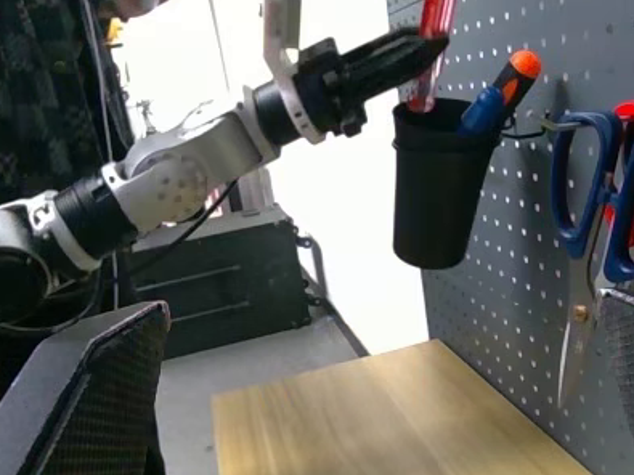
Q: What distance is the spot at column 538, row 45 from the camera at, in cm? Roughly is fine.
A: I'd estimate 45 cm.
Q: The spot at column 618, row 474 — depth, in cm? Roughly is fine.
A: Looks like 45 cm.
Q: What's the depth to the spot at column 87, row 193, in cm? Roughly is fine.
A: I'd estimate 46 cm.
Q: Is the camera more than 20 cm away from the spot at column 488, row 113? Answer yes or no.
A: yes
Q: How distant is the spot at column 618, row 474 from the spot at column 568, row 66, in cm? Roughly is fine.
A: Around 29 cm.
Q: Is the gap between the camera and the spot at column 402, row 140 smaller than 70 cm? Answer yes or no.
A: yes
